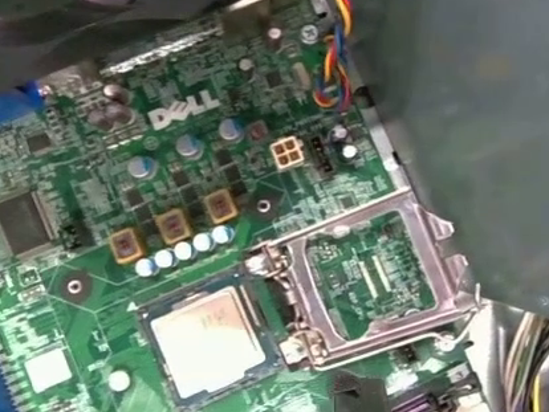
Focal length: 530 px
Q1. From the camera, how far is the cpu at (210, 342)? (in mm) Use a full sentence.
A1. From where the picture was taken, the cpu at (210, 342) is about 194mm away.

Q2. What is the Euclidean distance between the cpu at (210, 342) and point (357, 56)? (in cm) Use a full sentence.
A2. Measured in 3D, the distance from the cpu at (210, 342) to point (357, 56) is 12.4cm.

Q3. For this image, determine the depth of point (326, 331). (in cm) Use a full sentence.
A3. The camera sees point (326, 331) at a depth of 19.3cm.

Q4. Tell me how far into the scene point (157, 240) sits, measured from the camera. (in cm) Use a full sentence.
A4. Point (157, 240) sits 20.0cm from the camera.

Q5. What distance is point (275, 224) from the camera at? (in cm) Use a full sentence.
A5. The z-distance from the camera to point (275, 224) is 20.4cm.

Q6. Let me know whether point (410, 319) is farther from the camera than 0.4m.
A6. no

